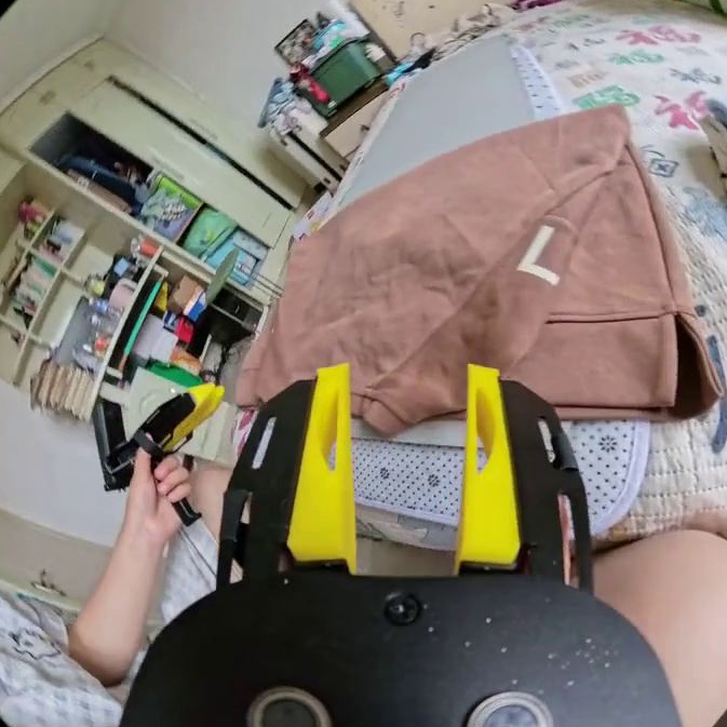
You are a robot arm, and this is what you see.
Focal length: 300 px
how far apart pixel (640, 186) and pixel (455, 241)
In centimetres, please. 19.9 cm
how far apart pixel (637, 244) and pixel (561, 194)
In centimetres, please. 8.7 cm
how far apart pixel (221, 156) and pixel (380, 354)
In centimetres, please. 266.4 cm
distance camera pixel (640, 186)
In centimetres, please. 18.0 cm
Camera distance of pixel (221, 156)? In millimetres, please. 2017 mm
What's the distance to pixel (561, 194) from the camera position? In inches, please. 8.6 in
